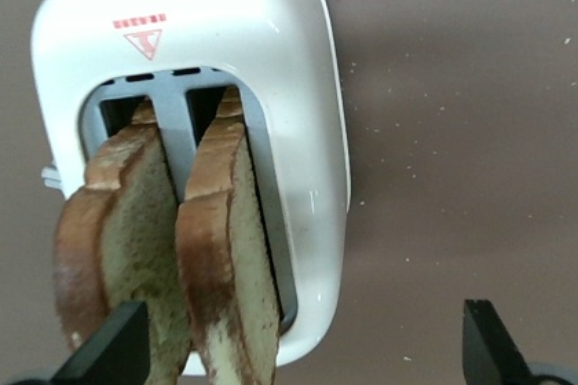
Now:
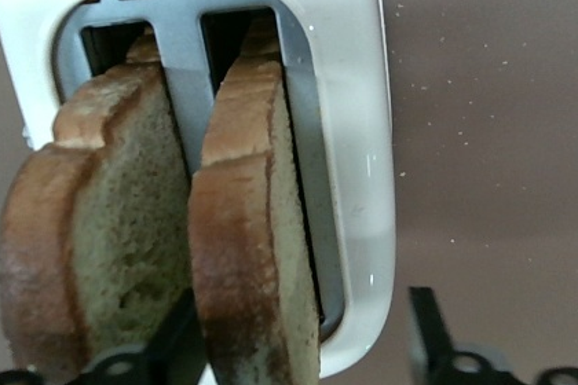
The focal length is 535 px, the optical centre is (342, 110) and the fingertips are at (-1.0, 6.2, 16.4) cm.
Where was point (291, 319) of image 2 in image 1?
[247, 305]
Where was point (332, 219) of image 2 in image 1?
[285, 237]
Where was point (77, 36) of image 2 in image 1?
[97, 107]
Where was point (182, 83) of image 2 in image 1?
[173, 139]
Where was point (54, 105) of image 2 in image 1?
[80, 157]
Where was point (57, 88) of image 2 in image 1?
[82, 145]
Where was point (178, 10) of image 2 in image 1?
[170, 88]
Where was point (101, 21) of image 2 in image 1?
[114, 96]
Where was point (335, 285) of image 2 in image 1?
[290, 289]
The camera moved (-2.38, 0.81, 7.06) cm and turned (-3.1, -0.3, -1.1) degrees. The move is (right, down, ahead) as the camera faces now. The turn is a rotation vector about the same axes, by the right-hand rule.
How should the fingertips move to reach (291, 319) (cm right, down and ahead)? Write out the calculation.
Same point in image 1: (247, 305)
Lens distortion: small
With the camera's turn undone = (247, 305) rotated by (3.1, 0.3, 1.1) degrees = (248, 271)
Parallax in y = 271 − 319 = -48 px
Pixels from centre = 271 − 110 = 161 px
Depth = (focal length × move down − pixels from centre × move ahead) ÷ parallax = (535 × 0.81 − 161 × 7.06) ÷ (-48) = (433.35 − 1136.66) ÷ (-48) = -703.31 ÷ (-48) = 14.7 cm
Right of the camera = (x − centre x) × depth ÷ focal length = (291 − 342) × 14.7 ÷ 535 = -1.4 cm
Down from the camera = (y − centre y) × depth ÷ focal length = (319 − 110) × 14.7 ÷ 535 = 5.7 cm
From the fingertips = (right, down, depth) − fingertips = (-1.4, 5.7, 14.7) − (-1.0, 6.2, 16.4) = (-0.4, -0.5, -1.7) cm
Between the fingers? yes
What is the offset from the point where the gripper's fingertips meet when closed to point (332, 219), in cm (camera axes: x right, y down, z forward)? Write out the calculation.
Same point in image 1: (285, 237)
Lens distortion: small
With the camera's turn undone = (285, 237) rotated by (3.1, 0.3, 1.1) degrees = (286, 206)
Parallax in x = 286 − 332 = -46 px
Pixels from centre = 286 − 342 = -56 px
Depth = (focal length × move right − pixels from centre × move ahead) ÷ parallax = (535 × (-2.38) − (-56) × 7.06) ÷ (-46) = (-1273.3 − (-395.36)) ÷ (-46) = -877.94 ÷ (-46) = 19.1 cm
Right of the camera = (x − centre x) × depth ÷ focal length = (332 − 342) × 19.1 ÷ 535 = -0.4 cm
Down from the camera = (y − centre y) × depth ÷ focal length = (219 − 110) × 19.1 ÷ 535 = 3.9 cm
From the fingertips = (right, down, depth) − fingertips = (-0.4, 3.9, 19.1) − (-1.0, 6.2, 16.4) = (0.6, -2.3, 2.7) cm
Between the fingers? no
